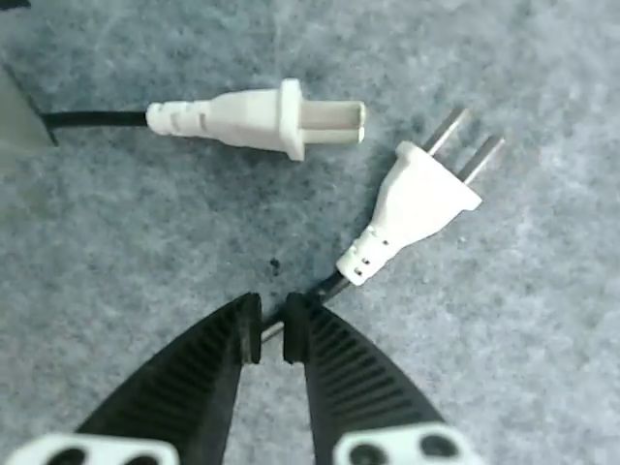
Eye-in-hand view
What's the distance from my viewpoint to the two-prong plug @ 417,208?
5.0 inches, roughly.
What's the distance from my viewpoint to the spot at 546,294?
5.1 inches, roughly.
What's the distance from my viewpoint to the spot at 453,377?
5.3 inches, roughly.
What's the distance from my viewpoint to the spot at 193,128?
5.0 inches, roughly.
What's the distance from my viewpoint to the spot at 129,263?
5.5 inches, roughly.
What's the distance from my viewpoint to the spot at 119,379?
5.6 inches, roughly.
